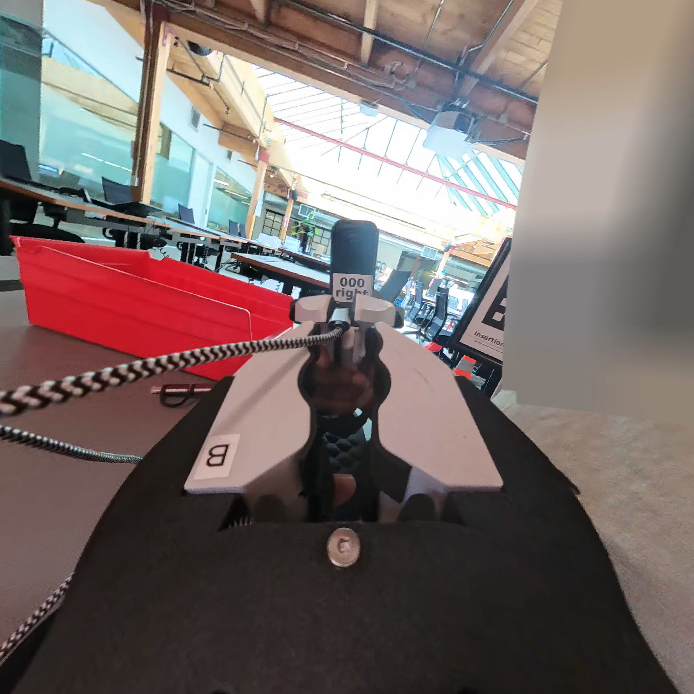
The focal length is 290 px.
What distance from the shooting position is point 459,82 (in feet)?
11.073

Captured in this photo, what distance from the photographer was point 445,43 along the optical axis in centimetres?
315.5

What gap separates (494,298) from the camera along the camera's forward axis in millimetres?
717

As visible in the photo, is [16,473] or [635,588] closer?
[635,588]

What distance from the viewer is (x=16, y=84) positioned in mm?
3664

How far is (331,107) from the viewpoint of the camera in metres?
4.789

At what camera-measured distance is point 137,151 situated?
3.758m

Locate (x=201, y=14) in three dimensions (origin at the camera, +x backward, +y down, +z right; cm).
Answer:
(-336.5, -384.1, -167.7)

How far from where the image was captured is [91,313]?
0.347m

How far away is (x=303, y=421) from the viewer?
78mm

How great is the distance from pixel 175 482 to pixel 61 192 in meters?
3.104

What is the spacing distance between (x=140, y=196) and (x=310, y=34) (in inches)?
116.08

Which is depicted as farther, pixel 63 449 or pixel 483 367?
pixel 483 367

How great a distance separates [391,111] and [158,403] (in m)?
4.677

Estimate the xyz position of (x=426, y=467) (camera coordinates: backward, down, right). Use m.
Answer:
(-0.066, 0.027, 0.018)

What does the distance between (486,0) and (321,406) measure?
4103mm

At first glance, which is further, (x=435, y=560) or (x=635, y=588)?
(x=635, y=588)
